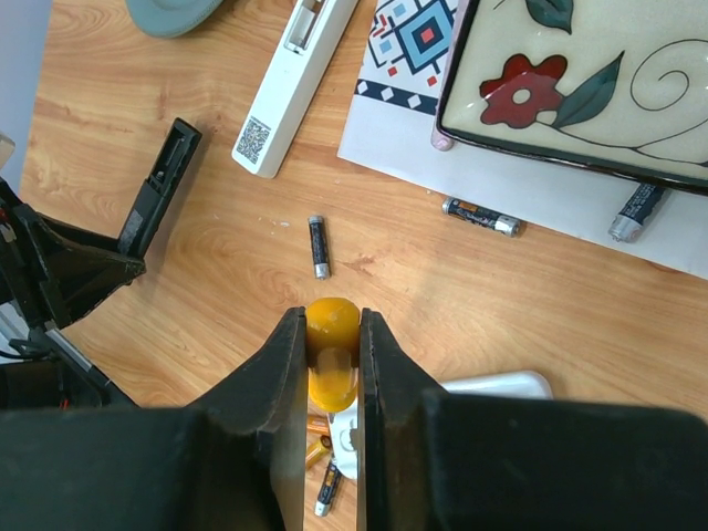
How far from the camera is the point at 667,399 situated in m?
0.211

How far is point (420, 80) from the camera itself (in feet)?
0.928

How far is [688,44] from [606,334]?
0.421 feet

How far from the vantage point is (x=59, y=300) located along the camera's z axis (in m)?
0.342

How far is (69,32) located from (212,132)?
35.1 centimetres

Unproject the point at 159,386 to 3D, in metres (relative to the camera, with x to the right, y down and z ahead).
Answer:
(-0.178, 0.111, 0.426)

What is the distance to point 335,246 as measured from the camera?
0.319 metres

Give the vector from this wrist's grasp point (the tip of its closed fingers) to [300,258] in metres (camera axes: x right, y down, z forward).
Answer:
(-0.025, -0.022, 0.188)

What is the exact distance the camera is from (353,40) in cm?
31.9

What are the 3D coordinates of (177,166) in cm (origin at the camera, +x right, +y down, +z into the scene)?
(-15.2, -8.5, 40.0)

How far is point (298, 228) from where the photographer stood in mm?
339

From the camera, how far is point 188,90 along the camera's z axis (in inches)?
16.68

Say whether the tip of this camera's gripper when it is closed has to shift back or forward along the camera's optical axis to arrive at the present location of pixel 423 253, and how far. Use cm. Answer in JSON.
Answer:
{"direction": "forward", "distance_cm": 13.3}

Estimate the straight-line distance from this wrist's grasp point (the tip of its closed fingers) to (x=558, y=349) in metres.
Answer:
0.146

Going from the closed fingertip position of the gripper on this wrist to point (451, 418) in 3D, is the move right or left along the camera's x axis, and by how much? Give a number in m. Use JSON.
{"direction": "right", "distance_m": 0.020}

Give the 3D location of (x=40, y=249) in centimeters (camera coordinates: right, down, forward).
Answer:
(-21.8, -1.1, 31.7)

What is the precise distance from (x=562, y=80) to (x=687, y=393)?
15.0 centimetres

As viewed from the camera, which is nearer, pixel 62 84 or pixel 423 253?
pixel 423 253

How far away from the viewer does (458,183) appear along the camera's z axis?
0.873ft

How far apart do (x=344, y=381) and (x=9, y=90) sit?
75.0cm

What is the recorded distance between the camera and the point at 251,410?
0.072 metres

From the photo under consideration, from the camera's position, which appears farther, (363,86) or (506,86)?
(363,86)

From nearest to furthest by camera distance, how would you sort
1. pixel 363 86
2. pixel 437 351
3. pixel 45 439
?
1. pixel 45 439
2. pixel 437 351
3. pixel 363 86

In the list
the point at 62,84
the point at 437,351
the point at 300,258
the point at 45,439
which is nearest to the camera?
the point at 45,439

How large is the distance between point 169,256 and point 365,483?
400 millimetres

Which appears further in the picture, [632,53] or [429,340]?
[429,340]

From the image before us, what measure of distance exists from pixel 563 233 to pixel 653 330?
58 mm
